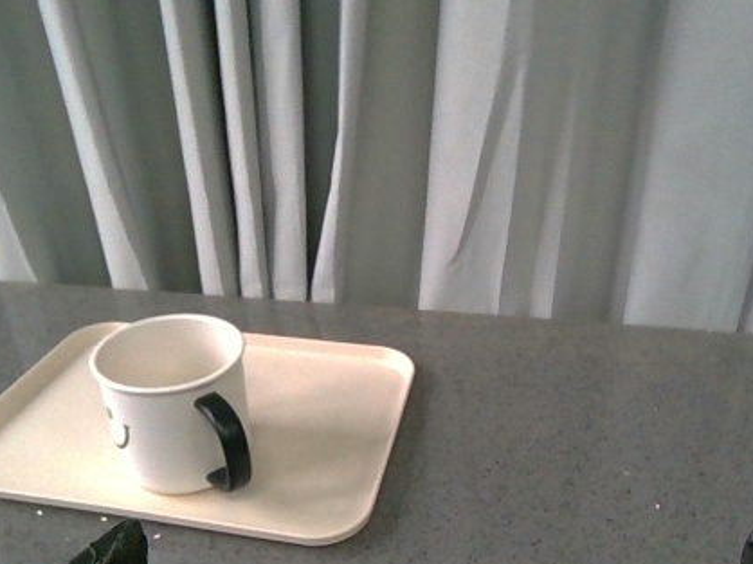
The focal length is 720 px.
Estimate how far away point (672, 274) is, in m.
0.621
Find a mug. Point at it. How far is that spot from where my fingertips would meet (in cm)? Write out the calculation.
Where the fingertips would meet: pixel (442, 544), depth ~ 10.0 cm
Mug: pixel (173, 402), depth ~ 42.1 cm
Forward = object depth - fingertip depth = 42.1 - 10.0 = 32.1 cm
Right of the fingertips ~ -13.2 cm
Down from the fingertips ~ -1.1 cm
Straight-line distance = sqrt(forward**2 + right**2 + down**2) = sqrt(32.1**2 + (-13.2)**2 + (-1.1)**2) = 34.7 cm
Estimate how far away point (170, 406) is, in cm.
42.1
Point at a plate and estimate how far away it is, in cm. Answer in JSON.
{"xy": [323, 431], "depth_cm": 52.6}
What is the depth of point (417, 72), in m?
0.584
